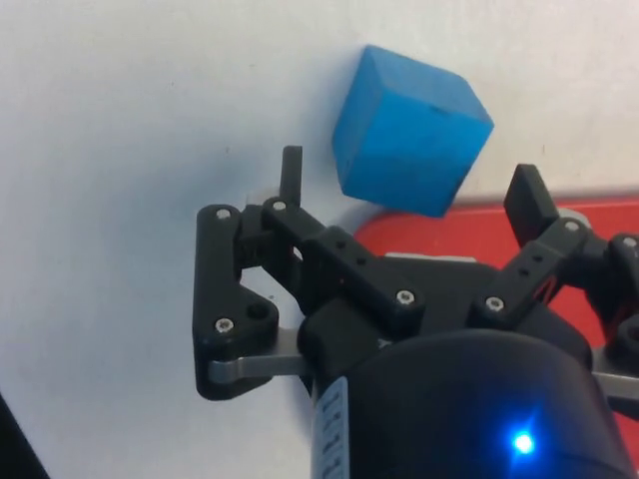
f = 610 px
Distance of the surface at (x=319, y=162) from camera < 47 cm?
yes
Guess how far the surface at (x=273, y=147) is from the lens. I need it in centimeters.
around 29.8 cm
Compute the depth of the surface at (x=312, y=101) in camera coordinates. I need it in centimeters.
around 28.5 cm
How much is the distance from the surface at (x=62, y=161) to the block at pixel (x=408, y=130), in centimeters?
around 16.9 cm
